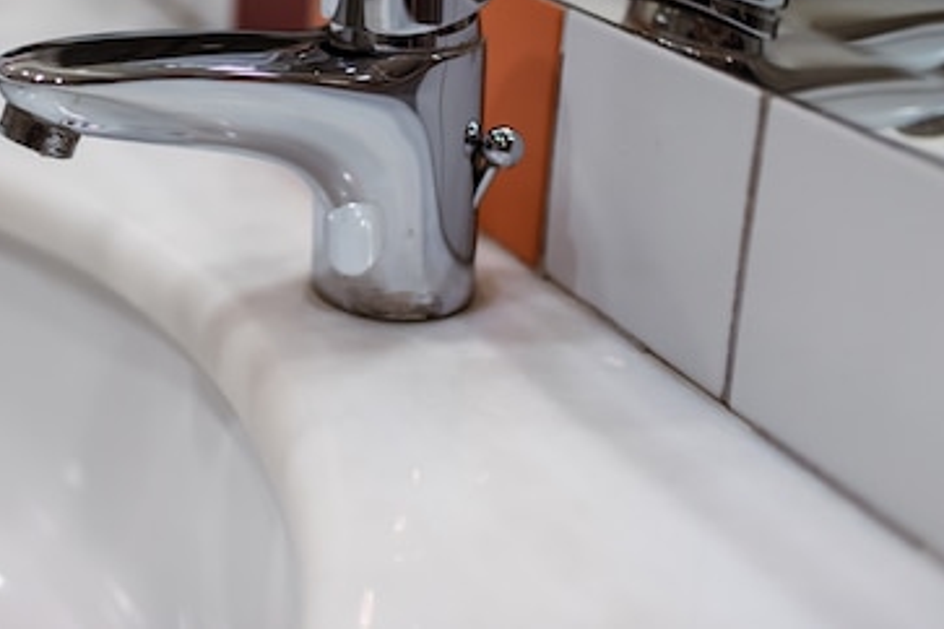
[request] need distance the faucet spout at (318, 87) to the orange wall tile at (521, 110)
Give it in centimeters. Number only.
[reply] 10.2
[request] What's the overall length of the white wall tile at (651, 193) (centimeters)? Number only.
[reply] 11.0
